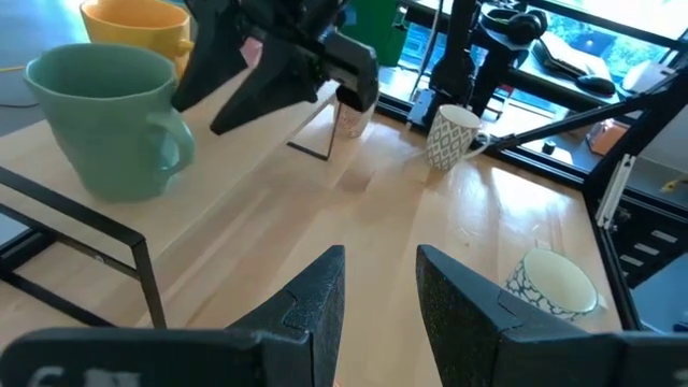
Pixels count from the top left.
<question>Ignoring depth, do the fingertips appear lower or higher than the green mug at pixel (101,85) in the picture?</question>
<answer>lower</answer>
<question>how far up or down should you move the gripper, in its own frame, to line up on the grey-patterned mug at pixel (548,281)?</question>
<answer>7 in down</answer>
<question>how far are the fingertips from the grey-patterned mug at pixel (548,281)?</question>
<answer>16 in</answer>
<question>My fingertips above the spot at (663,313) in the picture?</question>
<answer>yes</answer>
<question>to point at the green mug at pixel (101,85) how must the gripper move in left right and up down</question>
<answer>8 in left and 2 in up</answer>
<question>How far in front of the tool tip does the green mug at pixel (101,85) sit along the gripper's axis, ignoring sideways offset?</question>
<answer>7 in</answer>
